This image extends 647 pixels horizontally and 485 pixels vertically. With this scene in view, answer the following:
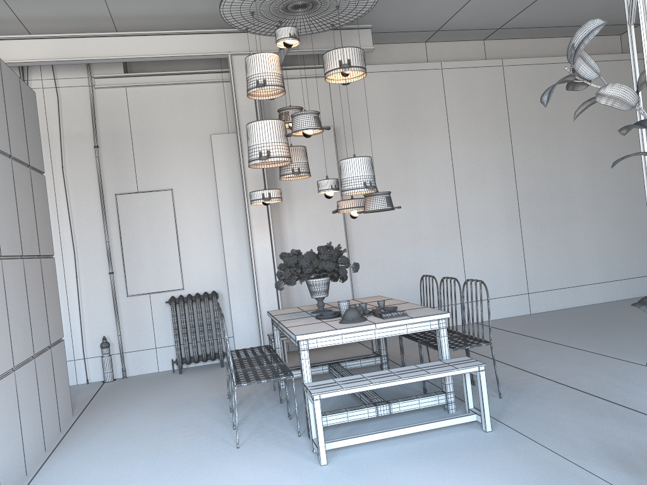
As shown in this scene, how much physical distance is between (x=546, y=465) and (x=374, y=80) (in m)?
5.96

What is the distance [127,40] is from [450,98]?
4484mm

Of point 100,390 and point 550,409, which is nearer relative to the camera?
point 550,409

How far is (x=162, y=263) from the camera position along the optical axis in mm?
7313

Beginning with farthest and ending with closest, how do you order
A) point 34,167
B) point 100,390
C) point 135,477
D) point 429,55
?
1. point 429,55
2. point 100,390
3. point 34,167
4. point 135,477

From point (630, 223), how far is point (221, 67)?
21.9 ft

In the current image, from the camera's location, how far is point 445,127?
821cm

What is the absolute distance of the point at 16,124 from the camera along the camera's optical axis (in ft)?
15.8

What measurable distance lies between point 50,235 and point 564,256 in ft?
23.3

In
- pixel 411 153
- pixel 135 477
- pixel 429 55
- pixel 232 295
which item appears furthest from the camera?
pixel 429 55

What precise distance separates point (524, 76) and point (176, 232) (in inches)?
222

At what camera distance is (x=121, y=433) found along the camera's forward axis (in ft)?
15.9

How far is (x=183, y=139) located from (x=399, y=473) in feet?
17.7

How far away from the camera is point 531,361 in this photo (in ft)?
18.7

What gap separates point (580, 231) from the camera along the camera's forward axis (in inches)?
341

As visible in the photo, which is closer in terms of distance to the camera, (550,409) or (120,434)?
(550,409)

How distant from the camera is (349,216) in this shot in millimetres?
7875

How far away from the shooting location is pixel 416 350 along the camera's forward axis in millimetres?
6841

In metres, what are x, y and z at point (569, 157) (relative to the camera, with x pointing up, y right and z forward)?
(1.31, 3.80, 8.64)

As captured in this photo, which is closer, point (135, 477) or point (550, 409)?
point (135, 477)

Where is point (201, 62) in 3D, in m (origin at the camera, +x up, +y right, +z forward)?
(2.54, -1.73, 7.92)

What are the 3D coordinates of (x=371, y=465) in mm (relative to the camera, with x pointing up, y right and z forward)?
(-1426, 309, 3588)

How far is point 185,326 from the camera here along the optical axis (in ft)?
23.1
